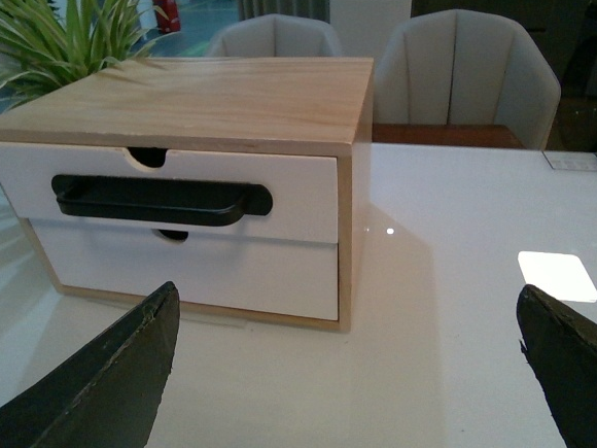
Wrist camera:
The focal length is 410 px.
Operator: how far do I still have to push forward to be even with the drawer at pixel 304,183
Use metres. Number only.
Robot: 0.211
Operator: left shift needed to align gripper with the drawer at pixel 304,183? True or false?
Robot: true
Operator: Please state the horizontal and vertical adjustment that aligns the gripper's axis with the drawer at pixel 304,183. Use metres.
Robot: 0.016 left, then 0.077 down
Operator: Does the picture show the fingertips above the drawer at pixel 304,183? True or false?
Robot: false
